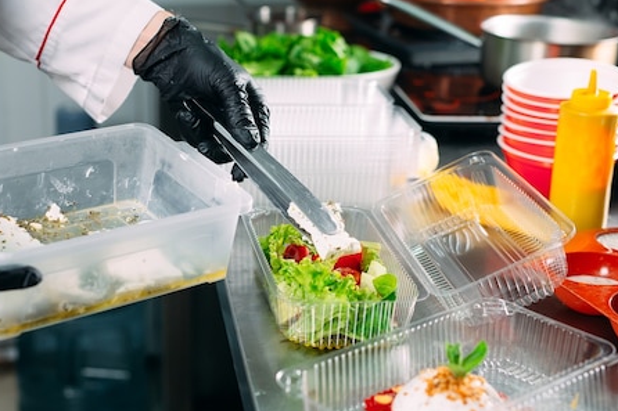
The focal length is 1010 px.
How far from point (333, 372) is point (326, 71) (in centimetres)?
93

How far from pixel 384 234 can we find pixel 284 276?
19 centimetres

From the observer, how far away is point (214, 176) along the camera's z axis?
110cm

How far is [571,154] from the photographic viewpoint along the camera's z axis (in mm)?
1333

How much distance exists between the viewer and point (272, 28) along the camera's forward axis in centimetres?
228

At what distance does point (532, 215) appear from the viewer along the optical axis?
127 cm

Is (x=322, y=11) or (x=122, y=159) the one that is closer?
(x=122, y=159)

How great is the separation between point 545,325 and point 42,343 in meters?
1.84

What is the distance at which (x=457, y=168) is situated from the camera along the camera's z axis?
137 centimetres

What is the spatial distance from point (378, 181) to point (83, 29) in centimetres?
46

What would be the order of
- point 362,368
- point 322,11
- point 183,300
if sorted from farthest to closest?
point 322,11, point 183,300, point 362,368

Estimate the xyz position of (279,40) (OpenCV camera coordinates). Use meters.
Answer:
(-0.06, -0.32, 1.99)

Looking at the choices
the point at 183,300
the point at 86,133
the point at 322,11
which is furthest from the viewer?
the point at 322,11

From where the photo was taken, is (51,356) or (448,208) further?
(51,356)

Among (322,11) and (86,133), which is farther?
(322,11)

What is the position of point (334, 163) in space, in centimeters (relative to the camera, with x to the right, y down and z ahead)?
(4, -6, 144)

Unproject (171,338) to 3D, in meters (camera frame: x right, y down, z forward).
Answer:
(-0.29, 0.28, 2.14)

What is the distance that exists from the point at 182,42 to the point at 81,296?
46 centimetres

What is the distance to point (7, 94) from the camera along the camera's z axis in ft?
9.00

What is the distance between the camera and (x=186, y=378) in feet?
7.14

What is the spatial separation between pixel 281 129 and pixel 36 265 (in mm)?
677

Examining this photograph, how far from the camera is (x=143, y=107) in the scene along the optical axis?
109 inches

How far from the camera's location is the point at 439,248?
133 centimetres
